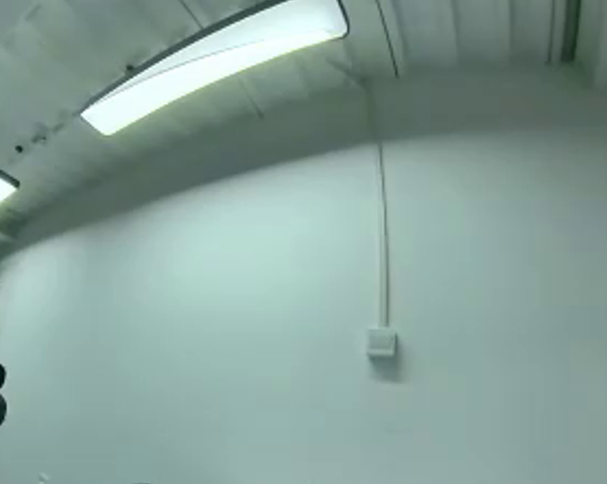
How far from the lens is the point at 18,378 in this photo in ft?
5.337

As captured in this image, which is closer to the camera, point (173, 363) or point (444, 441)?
point (444, 441)

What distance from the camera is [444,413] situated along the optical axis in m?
0.864

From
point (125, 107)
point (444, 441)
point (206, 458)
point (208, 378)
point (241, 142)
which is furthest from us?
point (241, 142)

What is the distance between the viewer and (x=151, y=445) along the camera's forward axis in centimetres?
107.6

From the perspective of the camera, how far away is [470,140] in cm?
128.9

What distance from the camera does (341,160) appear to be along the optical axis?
145.5 cm

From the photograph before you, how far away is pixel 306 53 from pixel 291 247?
0.907 metres

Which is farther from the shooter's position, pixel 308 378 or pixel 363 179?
pixel 363 179

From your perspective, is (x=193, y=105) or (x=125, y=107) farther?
(x=193, y=105)

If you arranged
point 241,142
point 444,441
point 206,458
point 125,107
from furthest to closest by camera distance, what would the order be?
1. point 241,142
2. point 125,107
3. point 206,458
4. point 444,441

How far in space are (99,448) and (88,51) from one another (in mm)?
1969

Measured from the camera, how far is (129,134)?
1.908m

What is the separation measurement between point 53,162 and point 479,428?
9.325 feet

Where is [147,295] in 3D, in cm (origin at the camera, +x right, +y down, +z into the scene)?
(-75.7, 23.9, 148.5)

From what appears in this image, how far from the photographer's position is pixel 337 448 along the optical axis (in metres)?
0.895

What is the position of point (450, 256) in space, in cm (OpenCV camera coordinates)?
(48.1, 3.2, 109.7)

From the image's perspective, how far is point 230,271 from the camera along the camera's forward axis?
4.494ft

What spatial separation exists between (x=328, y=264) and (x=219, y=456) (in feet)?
2.654

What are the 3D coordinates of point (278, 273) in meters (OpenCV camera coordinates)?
(-0.094, 0.119, 1.283)

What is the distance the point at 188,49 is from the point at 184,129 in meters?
0.868

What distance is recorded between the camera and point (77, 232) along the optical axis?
6.758 ft

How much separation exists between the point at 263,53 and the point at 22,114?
63.97 inches
